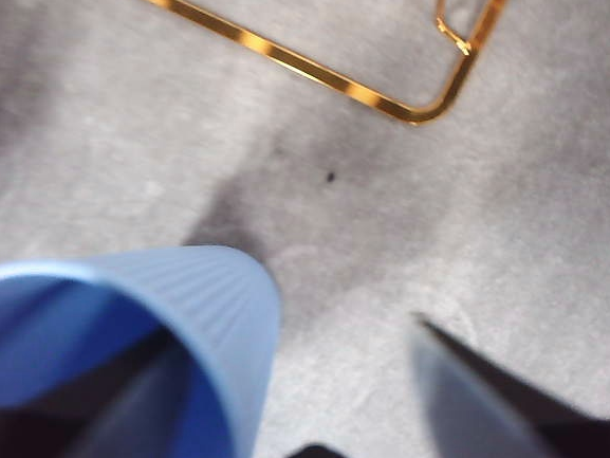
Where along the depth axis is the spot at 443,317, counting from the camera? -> roughly 19.4 cm
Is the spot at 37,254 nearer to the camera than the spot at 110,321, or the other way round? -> the spot at 110,321
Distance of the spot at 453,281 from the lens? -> roughly 19.2 cm
